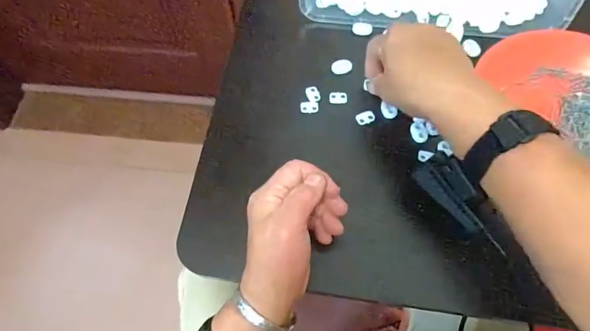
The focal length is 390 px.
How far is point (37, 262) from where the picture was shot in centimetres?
140.8

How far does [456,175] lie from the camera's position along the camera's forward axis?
1.027 ft

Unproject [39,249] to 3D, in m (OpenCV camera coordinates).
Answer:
(-0.922, 0.302, 1.421)

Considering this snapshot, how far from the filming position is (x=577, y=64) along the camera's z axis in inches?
16.62

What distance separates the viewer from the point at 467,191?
31.0 centimetres

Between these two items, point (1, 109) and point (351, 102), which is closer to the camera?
point (351, 102)

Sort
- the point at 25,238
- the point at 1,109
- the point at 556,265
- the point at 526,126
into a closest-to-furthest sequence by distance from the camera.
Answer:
1. the point at 556,265
2. the point at 526,126
3. the point at 1,109
4. the point at 25,238

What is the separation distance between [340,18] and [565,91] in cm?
25.5

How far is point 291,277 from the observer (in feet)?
0.931

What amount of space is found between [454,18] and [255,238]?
13.76 inches

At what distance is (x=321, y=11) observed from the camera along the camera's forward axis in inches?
18.30

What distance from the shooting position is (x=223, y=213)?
1.312 ft

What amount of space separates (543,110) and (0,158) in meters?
1.596

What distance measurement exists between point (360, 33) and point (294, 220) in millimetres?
271

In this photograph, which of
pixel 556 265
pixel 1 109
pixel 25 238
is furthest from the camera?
pixel 25 238

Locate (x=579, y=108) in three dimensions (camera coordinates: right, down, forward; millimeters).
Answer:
(291, -59, 403)

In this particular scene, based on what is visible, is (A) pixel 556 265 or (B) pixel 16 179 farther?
(B) pixel 16 179

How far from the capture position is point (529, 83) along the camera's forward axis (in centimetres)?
41.8

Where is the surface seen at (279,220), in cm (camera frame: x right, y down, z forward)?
(-1.1, 4.0, 28.7)

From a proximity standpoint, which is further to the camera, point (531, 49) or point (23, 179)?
point (23, 179)

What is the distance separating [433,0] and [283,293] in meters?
0.380

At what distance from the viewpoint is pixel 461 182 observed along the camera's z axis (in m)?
0.311

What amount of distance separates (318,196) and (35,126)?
4.674 ft
